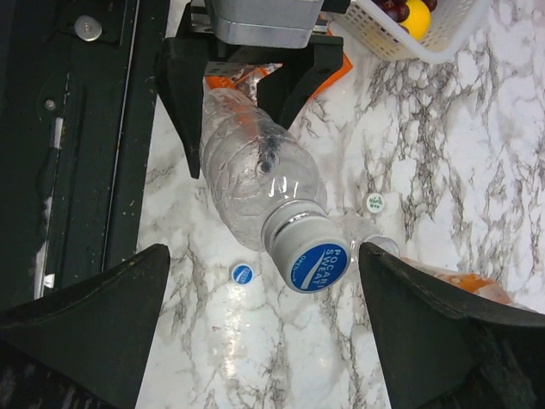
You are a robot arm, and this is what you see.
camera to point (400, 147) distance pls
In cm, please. approx. 50.3 centimetres
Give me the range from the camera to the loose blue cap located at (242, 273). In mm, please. approx. 432 millimetres
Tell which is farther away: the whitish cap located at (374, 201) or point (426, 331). the whitish cap located at (374, 201)
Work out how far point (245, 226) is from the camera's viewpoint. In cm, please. approx. 16.5 centimetres
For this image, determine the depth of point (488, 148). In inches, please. approx. 21.3 inches
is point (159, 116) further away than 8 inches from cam yes
